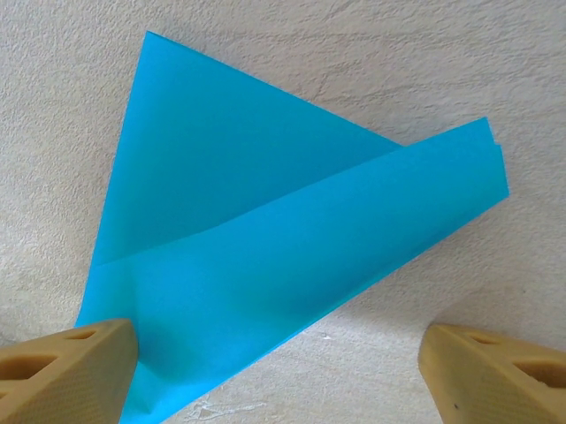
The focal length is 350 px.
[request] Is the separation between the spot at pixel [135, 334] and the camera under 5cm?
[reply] no
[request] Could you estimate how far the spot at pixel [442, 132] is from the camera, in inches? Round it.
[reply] 3in
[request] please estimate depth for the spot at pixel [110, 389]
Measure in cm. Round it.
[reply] 8cm
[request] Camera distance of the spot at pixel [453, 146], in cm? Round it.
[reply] 7cm
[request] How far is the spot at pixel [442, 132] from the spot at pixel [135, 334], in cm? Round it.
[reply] 9cm
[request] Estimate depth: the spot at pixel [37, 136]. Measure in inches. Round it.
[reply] 4in
